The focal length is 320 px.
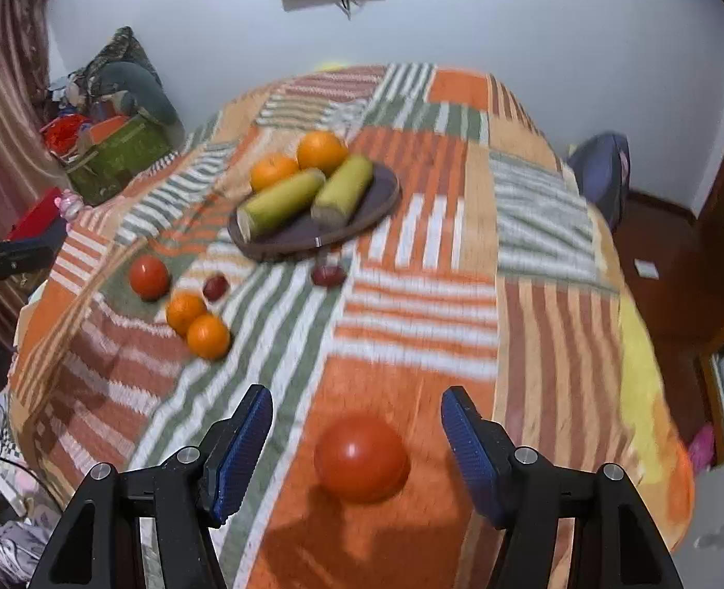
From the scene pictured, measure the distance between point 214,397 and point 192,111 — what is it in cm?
172.3

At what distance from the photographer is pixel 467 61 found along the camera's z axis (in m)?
1.01

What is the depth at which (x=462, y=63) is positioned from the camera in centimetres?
102.8

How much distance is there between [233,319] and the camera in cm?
25.1

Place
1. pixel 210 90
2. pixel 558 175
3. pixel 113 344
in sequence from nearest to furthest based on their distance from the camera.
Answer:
1. pixel 113 344
2. pixel 558 175
3. pixel 210 90

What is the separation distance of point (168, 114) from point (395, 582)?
1881 millimetres

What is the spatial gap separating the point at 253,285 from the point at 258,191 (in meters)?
0.14

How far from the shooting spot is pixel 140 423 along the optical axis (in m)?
0.17

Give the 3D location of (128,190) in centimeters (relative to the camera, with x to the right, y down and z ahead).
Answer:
(-43.6, -20.5, 46.2)

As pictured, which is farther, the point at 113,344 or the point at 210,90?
the point at 210,90

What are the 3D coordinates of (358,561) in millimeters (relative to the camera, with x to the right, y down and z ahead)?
(-1, 144, 129)

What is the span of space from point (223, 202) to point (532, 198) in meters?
0.39

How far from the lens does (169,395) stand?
0.20 m

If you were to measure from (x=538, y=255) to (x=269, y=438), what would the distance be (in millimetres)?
262

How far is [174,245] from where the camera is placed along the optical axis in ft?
1.19

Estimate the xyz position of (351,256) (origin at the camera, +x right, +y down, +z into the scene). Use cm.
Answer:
(-0.9, -3.4, 27.9)

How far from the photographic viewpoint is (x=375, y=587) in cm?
11.8

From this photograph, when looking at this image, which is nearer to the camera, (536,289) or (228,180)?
(536,289)

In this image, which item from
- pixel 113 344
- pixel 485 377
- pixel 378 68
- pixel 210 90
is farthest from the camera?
pixel 210 90

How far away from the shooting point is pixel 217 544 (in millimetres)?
129

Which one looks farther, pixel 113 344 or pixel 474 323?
pixel 113 344

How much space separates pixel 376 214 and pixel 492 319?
5.52 inches

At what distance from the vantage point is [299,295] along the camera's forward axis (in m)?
0.26
